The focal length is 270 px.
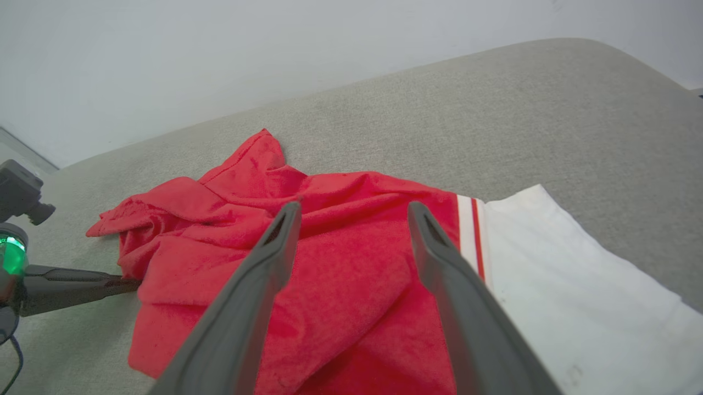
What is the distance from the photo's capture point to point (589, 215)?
179 millimetres

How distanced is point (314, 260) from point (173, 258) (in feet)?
0.402

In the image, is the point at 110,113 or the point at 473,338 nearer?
the point at 473,338

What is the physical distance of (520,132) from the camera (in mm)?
242

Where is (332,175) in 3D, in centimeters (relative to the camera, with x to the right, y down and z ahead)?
(-1.6, -1.7, 23.8)

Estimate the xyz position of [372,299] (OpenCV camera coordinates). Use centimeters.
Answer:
(1.3, 6.2, 15.8)

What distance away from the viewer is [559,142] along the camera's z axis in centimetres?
22.6

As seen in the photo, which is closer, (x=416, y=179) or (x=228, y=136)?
(x=416, y=179)

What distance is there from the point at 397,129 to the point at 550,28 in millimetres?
478

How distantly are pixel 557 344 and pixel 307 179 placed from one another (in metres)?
0.210

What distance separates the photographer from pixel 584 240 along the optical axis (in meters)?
0.169

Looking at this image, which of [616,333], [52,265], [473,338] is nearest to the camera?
[473,338]

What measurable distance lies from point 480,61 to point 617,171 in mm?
227

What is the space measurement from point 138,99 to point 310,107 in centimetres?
53.4

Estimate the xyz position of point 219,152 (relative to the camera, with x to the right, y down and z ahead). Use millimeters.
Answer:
(-173, -55, 353)

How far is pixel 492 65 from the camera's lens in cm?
33.8

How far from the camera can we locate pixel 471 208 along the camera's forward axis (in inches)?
7.76

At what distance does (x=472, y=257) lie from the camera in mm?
180

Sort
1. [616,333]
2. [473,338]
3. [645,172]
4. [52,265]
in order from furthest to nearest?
[52,265] > [645,172] > [616,333] > [473,338]

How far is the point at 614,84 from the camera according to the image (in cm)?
26.4

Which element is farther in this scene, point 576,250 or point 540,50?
point 540,50

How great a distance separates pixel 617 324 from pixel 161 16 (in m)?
0.757

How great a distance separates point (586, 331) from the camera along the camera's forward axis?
0.462 ft
